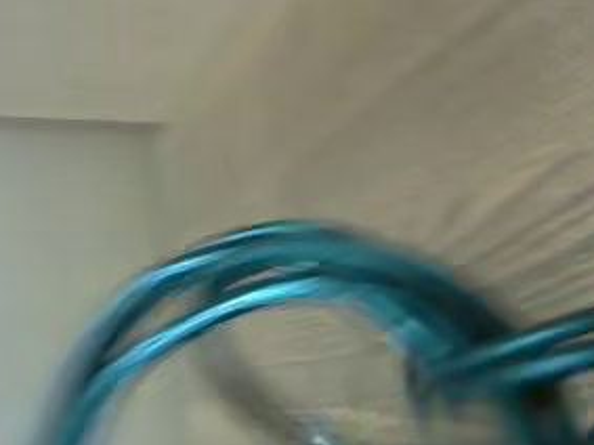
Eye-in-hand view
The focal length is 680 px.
Not the pixel distance, the real one: how far is the spot at pixel (315, 99) from the spot at pixel (555, 236)? Reply in plain English. They're about 27.4 centimetres apart.
how far away is the spot at pixel (290, 215) from the spot at pixel (15, 439)
Reply in plain English. It comes to 50.8 centimetres.
Depth to the spot at pixel (47, 221), please. Reply in plain English. Maybe 94.9 centimetres.
Give the depth of the spot at pixel (311, 89) relative to the camera. Reply in plain English. The depth is 55.7 centimetres.
how far away is the spot at pixel (315, 99) from the camera in this shot
Reply in plain English. Roughly 55.4 centimetres.
